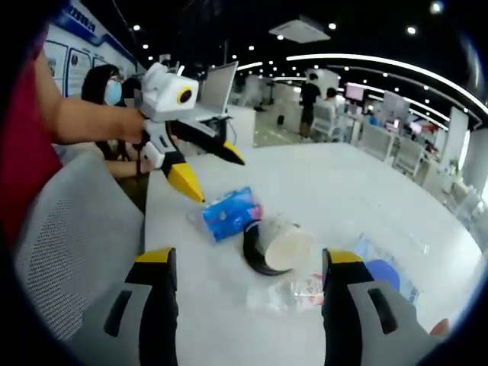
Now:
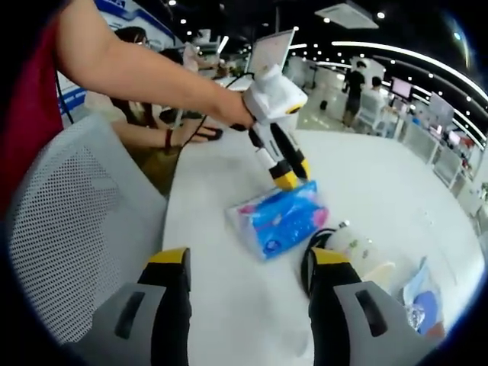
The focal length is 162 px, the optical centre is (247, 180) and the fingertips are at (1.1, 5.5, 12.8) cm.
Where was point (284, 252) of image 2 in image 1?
[229, 238]
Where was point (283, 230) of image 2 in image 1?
[227, 223]
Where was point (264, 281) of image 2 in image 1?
[217, 258]
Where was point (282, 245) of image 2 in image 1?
[227, 232]
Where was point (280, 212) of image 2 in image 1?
[223, 209]
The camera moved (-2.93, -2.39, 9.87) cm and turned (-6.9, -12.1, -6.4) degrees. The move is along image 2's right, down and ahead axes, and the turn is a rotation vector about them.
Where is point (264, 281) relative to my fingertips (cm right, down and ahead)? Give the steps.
Match in image 1: (217, 258)
Lens distortion: too large to triangulate
Estimated depth ≈ 16.3 cm
Right of the camera ≈ 2.1 cm
Down from the camera ≈ 12.0 cm
Offset = (right, down, depth) − fingertips = (2.1, 12.0, 16.3) − (1.1, 5.5, 12.8) = (1.0, 6.5, 3.5) cm
Between the fingers? no
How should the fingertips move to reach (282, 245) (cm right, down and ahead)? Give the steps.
Match in image 1: (227, 232)
Lens distortion: small
With the camera's turn undone = (227, 232) rotated by (6.9, 12.1, 6.4) degrees = (257, 210)
Disparity in y = 210 − 245 = -35 px
Pixels from centre = 210 − 180 = 30 px
Depth = (focal length × move down − pixels from centre × move ahead) / disparity = (162 × (-2.39) − 30 × 9.87) / (-35) = (-387.18 − 296.1) / (-35) = -683.28 / (-35) = 19.5 cm
Right of the camera ≈ 4.5 cm
Down from the camera ≈ 8.4 cm
Offset = (right, down, depth) − fingertips = (4.5, 8.4, 19.5) − (1.1, 5.5, 12.8) = (3.4, 2.9, 6.7) cm
Between the fingers? no
